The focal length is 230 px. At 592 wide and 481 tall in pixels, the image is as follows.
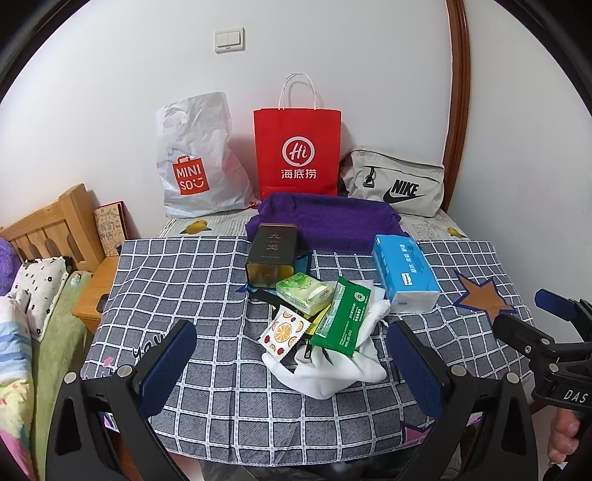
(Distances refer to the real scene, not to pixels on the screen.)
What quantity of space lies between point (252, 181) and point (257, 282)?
0.421 m

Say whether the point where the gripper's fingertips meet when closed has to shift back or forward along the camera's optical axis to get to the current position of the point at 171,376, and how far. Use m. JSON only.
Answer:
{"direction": "back", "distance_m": 0.056}

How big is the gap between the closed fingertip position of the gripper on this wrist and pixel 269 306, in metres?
0.242

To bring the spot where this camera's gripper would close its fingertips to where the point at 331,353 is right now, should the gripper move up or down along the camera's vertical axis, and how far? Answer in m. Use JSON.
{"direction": "down", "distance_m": 0.082}

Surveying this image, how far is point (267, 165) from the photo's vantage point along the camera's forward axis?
58.8cm

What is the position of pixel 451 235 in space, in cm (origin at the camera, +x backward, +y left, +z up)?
(-54.2, -46.3, 6.4)

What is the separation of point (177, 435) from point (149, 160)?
789 mm

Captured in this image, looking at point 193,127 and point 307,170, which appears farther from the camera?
point 307,170

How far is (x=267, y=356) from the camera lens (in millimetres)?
276

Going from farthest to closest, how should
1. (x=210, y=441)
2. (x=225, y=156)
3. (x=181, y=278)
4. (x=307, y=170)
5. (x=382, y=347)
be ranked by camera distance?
(x=307, y=170), (x=225, y=156), (x=181, y=278), (x=382, y=347), (x=210, y=441)

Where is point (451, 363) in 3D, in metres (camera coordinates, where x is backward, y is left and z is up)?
(-0.247, -0.237, -0.157)

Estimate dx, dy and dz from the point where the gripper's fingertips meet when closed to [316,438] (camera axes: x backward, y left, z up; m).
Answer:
(-0.072, -0.029, -0.177)

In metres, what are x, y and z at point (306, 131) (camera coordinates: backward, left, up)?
(-0.525, -0.037, 0.327)

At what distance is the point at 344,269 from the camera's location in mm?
433

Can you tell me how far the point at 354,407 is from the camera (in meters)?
0.232

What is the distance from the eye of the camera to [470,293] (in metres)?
0.368

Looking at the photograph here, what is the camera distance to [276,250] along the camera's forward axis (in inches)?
15.03

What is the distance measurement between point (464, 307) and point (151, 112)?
99.1cm

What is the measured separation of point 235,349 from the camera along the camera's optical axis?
0.955 feet

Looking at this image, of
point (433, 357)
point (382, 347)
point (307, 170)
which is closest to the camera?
point (433, 357)

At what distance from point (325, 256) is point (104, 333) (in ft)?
1.517

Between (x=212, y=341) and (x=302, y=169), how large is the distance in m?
0.488

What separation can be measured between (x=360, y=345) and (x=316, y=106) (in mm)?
662

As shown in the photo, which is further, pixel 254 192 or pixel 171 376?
pixel 254 192

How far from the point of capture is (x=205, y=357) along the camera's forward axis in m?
0.285

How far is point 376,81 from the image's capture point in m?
0.534

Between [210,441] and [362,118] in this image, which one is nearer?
[210,441]
